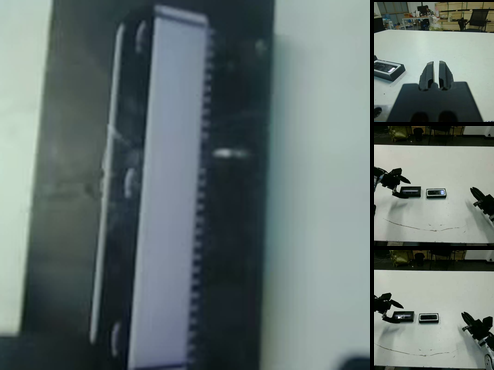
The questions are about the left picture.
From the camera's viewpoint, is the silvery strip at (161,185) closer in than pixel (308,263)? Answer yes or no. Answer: Yes.
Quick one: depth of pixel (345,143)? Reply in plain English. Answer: In camera coordinates, pixel (345,143) has a depth of 15.5 centimetres.
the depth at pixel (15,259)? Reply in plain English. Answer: The range from the camera to pixel (15,259) is 14.5 centimetres.
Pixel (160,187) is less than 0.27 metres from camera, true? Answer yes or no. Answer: Yes.
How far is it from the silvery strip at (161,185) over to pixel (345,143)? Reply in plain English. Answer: The silvery strip at (161,185) and pixel (345,143) are 6.0 centimetres apart.
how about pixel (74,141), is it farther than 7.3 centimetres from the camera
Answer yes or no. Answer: Yes.
